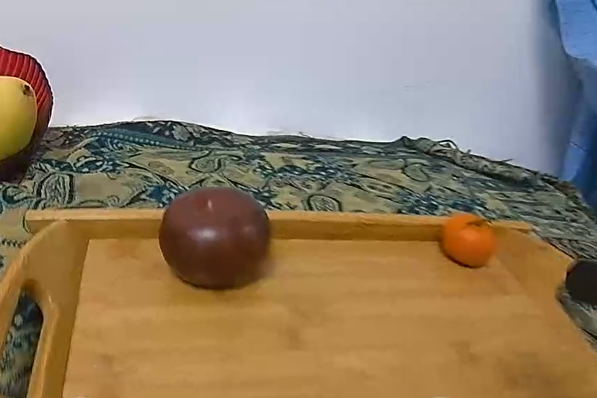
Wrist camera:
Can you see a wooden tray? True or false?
True.
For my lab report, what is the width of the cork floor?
Not found.
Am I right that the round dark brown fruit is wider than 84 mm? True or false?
False.
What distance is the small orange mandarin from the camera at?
344 mm.
